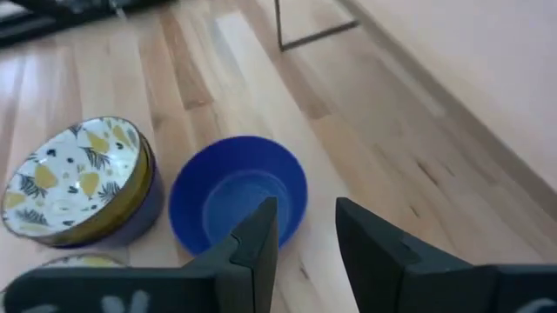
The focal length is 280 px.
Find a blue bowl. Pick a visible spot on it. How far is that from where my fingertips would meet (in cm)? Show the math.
Where the fingertips would meet: at (306, 205), depth ≈ 10.9 cm
Blue bowl: at (237, 204), depth ≈ 28.3 cm
Forward = object depth - fingertip depth = 28.3 - 10.9 = 17.4 cm
Right of the fingertips ≈ -5.3 cm
Down from the fingertips ≈ 2.8 cm
Straight-line distance = √(forward² + right² + down²) = √(17.4² + (-5.3)² + 2.8²) = 18.4 cm
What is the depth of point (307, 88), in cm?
36.5
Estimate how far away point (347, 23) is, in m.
0.43
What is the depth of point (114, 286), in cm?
3.6
